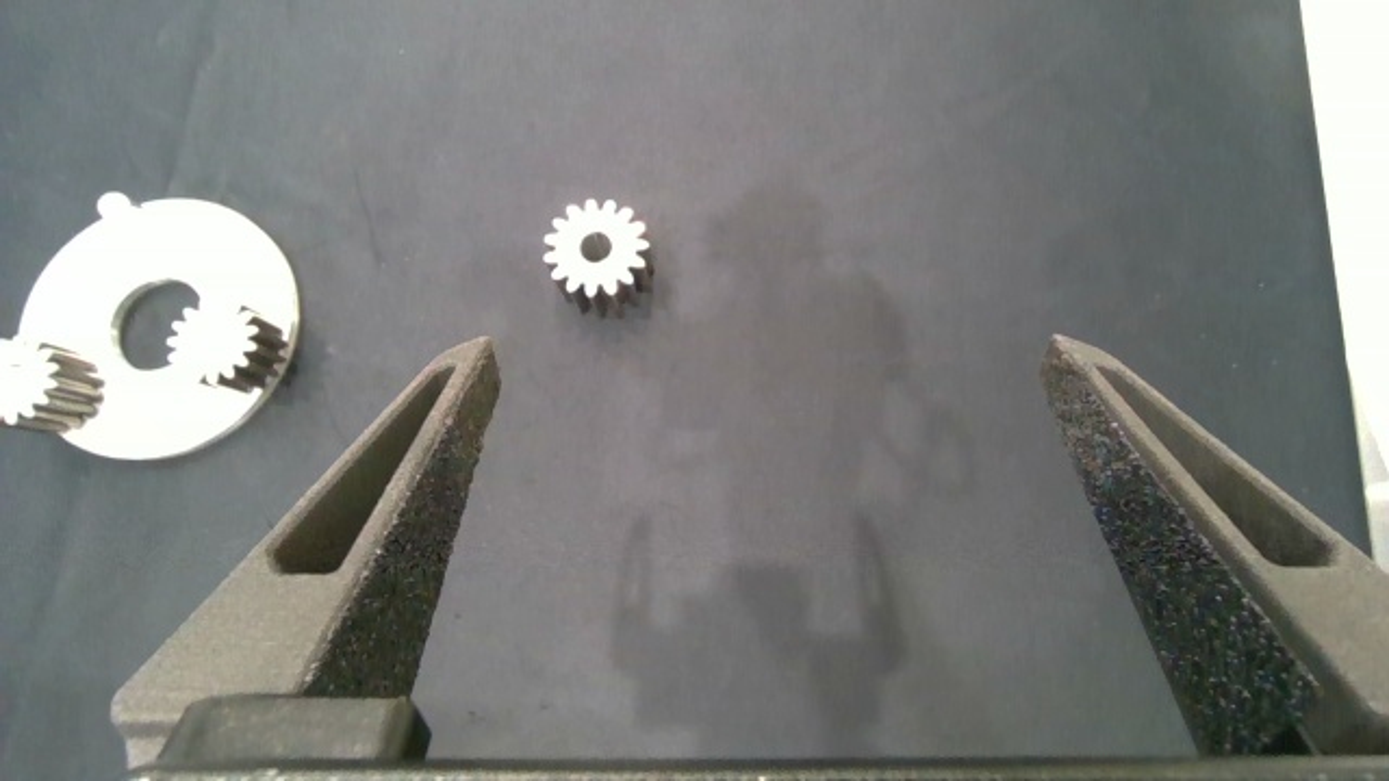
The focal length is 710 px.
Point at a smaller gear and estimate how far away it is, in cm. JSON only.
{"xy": [228, 343], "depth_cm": 32.7}
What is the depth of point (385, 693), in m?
0.081
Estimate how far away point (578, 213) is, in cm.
34.5
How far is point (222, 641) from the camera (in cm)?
7.0
